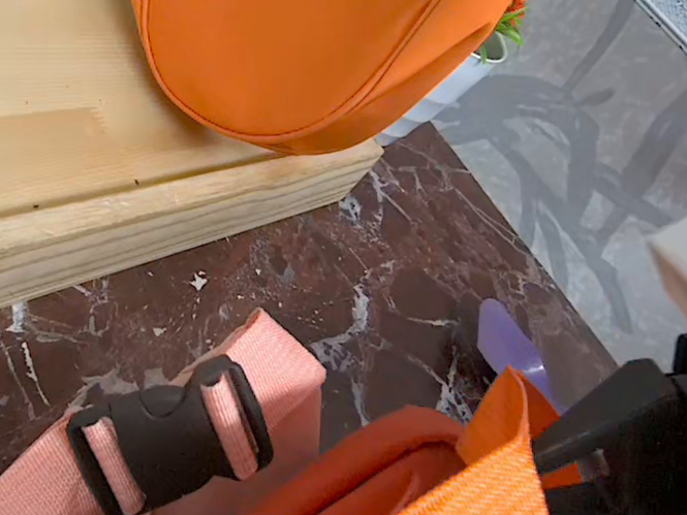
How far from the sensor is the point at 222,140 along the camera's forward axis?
19.50 inches

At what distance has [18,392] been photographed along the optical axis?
294 mm

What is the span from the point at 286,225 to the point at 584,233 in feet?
1.288

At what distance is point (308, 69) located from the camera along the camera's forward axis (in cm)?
41.1

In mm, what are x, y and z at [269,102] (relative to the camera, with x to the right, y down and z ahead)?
(-47, -86, 416)

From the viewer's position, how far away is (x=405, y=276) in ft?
1.845

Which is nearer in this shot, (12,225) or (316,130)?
(12,225)

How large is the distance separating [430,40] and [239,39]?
127 mm

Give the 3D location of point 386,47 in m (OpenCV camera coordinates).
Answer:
(0.019, -0.104, 0.387)

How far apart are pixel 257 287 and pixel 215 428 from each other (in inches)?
8.52

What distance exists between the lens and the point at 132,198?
1.105ft

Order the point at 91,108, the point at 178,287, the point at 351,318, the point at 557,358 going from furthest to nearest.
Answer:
the point at 557,358 → the point at 351,318 → the point at 91,108 → the point at 178,287

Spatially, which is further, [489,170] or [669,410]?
[489,170]

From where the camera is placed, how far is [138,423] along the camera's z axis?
0.224 meters

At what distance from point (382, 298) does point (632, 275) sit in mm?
343

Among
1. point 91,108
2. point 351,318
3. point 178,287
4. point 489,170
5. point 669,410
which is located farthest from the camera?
point 489,170

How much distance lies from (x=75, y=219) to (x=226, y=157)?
19.5cm

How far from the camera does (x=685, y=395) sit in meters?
0.259

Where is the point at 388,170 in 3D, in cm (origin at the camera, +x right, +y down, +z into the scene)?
(3.3, -7.2, 64.6)

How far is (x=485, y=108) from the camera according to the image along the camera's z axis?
2.674 ft

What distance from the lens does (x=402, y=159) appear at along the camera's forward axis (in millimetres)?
671

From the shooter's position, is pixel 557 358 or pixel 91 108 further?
pixel 557 358

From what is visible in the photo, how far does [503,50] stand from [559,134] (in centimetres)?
19.1
